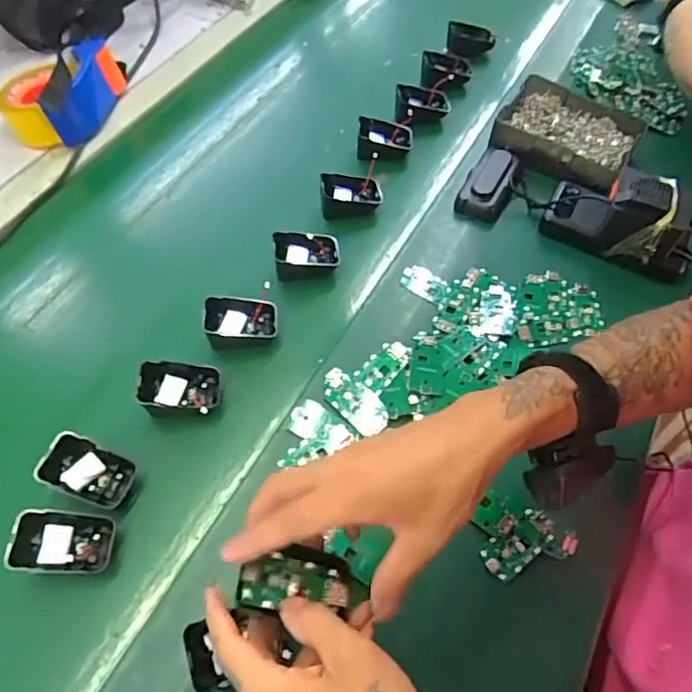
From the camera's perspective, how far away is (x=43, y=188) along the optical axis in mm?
690

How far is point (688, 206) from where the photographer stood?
2.746 feet

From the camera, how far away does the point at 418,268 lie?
2.046 ft

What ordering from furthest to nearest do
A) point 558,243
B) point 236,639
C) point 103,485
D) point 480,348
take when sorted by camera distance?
1. point 558,243
2. point 480,348
3. point 103,485
4. point 236,639

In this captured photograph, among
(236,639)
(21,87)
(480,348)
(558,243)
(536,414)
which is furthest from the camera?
(21,87)

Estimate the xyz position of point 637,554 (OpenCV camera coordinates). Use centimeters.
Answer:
(25.7, 18.4, 51.7)

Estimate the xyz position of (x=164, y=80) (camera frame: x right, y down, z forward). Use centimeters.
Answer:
(-26.9, -39.3, 87.4)

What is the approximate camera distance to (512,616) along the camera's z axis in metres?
0.502

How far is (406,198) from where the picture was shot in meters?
0.700

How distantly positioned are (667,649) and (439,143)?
0.600 meters

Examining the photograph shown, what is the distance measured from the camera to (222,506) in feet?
1.620

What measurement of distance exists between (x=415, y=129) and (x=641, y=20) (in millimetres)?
487

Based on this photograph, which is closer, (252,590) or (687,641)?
(252,590)

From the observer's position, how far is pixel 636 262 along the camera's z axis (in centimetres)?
62.2

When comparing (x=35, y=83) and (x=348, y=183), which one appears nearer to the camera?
(x=348, y=183)

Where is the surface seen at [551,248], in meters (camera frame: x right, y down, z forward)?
(0.228, -0.108, 0.645)

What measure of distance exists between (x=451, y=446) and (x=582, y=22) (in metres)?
0.854

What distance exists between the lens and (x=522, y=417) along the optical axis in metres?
0.346

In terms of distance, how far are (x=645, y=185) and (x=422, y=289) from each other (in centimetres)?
24.7

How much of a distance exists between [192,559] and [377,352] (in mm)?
236

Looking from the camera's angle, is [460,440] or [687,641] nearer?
[460,440]

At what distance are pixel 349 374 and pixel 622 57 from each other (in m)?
0.673

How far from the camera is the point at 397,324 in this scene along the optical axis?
1.914 ft
